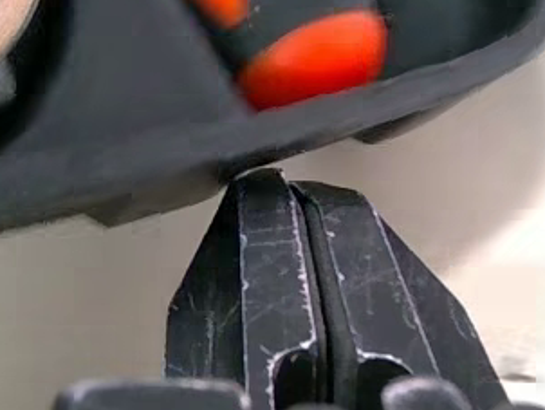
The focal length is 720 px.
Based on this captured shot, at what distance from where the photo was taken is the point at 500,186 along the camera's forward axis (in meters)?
0.131

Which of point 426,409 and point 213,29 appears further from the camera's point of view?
point 213,29

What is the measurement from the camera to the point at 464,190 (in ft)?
0.426

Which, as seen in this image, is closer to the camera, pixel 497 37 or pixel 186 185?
pixel 186 185

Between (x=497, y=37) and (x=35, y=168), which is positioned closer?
(x=35, y=168)

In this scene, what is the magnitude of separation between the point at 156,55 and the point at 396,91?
0.111 ft

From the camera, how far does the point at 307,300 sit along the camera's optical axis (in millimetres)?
70

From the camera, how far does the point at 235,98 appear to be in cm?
10.1

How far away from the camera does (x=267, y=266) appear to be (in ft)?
0.243

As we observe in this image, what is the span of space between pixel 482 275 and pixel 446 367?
0.065 metres

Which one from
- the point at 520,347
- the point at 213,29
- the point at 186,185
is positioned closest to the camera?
the point at 186,185

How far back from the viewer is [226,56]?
0.102m

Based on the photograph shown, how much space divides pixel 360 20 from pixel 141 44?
0.031 m

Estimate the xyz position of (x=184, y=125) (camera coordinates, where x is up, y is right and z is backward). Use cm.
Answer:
(1.1, -1.2, -9.7)

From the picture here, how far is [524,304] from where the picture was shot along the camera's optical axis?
0.412 feet

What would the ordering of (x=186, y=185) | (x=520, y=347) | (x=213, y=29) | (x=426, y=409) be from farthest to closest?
(x=520, y=347) > (x=213, y=29) > (x=186, y=185) > (x=426, y=409)

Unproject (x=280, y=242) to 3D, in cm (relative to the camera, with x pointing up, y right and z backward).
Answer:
(-0.4, 0.1, -7.8)

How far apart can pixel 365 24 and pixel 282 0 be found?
1.2 centimetres

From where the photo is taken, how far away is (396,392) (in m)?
0.057

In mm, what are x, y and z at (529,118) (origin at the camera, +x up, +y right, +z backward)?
(16, 48, -135)

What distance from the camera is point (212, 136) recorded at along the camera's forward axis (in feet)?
0.248

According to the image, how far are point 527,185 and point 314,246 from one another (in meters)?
0.067

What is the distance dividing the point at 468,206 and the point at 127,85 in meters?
0.065
